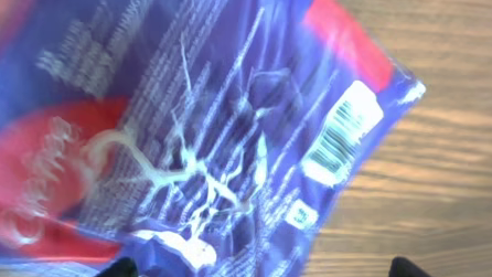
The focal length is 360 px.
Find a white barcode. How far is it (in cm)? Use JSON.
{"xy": [355, 115], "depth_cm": 17.7}
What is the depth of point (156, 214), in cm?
16.4
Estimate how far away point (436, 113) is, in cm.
19.6
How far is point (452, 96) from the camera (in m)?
0.196
